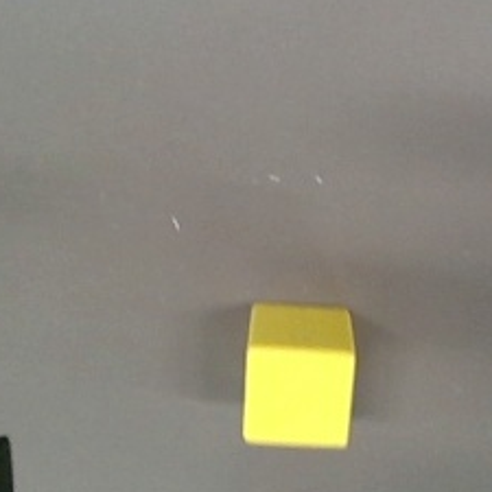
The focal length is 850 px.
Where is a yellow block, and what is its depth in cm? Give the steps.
Location: (302, 359)
Edge pixels: (296, 444), (303, 307)
Apparent span = √((303 − 296)² + (444 − 307)²) = 137 px
Actual span ≈ 6.6 cm
Distance from the camera = focal length × actual span / apparent span = 850 × 6.6 / 137 = 40.9 cm
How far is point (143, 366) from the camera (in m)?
0.441
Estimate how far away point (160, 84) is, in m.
0.403
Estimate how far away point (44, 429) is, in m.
0.450
